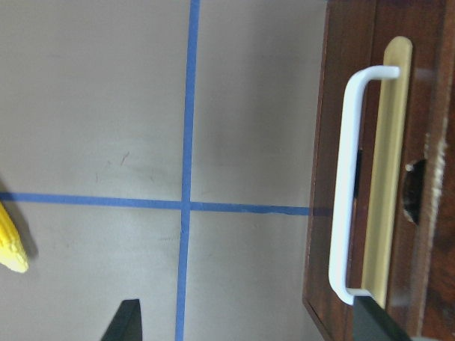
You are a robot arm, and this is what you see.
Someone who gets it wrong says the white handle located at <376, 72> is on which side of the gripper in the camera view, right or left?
Left.
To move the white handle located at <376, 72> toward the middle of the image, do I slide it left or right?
Left.
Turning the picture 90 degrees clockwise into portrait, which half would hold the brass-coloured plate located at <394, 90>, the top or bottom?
Bottom.
